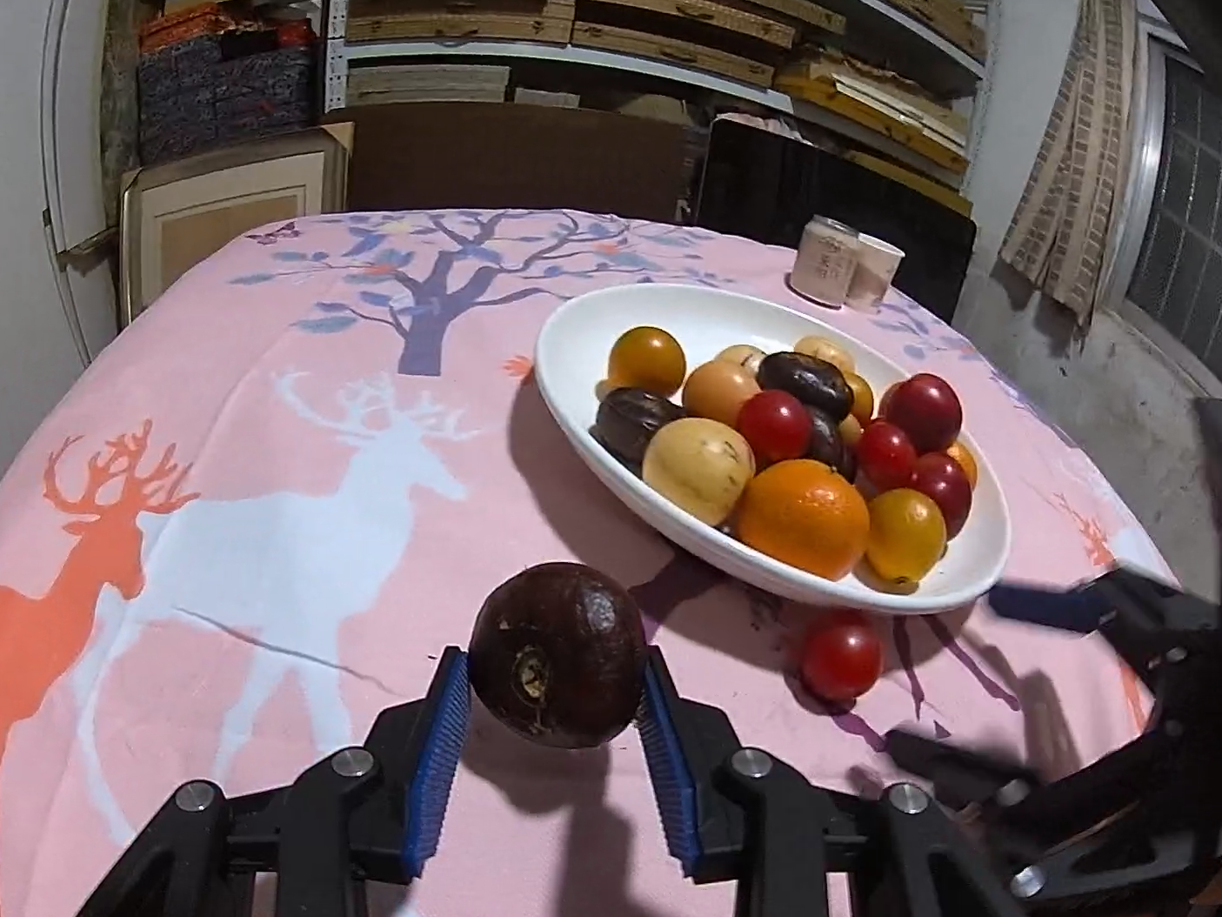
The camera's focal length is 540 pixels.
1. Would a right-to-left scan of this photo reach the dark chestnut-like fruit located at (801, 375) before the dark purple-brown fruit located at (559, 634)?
Yes.
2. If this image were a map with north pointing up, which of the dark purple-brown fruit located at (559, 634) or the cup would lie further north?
The cup.
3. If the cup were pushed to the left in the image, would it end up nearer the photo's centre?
Yes.
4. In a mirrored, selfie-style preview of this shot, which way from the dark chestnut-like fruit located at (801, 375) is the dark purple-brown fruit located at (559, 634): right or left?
Right.
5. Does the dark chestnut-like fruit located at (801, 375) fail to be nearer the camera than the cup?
No.
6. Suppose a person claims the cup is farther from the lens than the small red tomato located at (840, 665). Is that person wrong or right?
Right.
